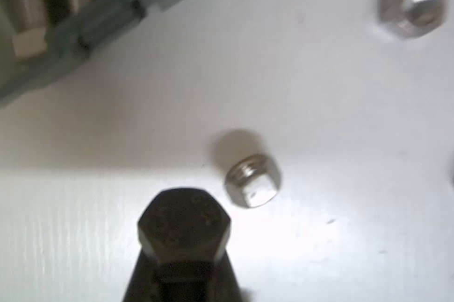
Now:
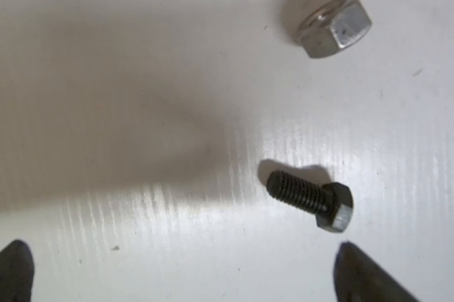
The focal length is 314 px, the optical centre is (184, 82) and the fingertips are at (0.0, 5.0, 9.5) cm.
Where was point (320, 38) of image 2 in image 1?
[236, 195]
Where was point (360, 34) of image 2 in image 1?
[267, 199]
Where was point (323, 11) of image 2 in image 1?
[250, 162]
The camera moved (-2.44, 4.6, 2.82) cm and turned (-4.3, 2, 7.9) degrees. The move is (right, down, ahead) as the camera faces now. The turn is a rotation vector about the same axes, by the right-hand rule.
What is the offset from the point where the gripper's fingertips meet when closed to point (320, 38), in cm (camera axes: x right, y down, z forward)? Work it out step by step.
Match in image 1: (236, 195)
Lens distortion: small, but non-square pixels can throw off triangulation
Depth by eye ≈ 10.9 cm
Right of the camera = (x - centre x) * depth / focal length = (320 - 184) * 10.9 / 314 = 4.7 cm
Down from the camera = (y - centre y) * depth / focal length = (38 - 82) * 10.9 / 314 = -1.5 cm
From the fingertips = (right, down, depth) - fingertips = (4.7, -1.5, 10.9) - (0.0, 5.0, 9.5) = (4.7, -6.5, 1.4) cm
Would closing now pinch that exact spot? no
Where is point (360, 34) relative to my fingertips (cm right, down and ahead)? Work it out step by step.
Match in image 1: (267, 199)
Lens distortion: small, but non-square pixels can throw off triangulation
Depth by eye ≈ 10.6 cm
Right of the camera = (x - centre x) * depth / focal length = (360 - 184) * 10.6 / 314 = 5.9 cm
Down from the camera = (y - centre y) * depth / focal length = (34 - 82) * 10.6 / 314 = -1.6 cm
From the fingertips = (right, down, depth) - fingertips = (5.9, -1.6, 10.6) - (0.0, 5.0, 9.5) = (5.9, -6.6, 1.1) cm
Would closing now pinch that exact spot? no
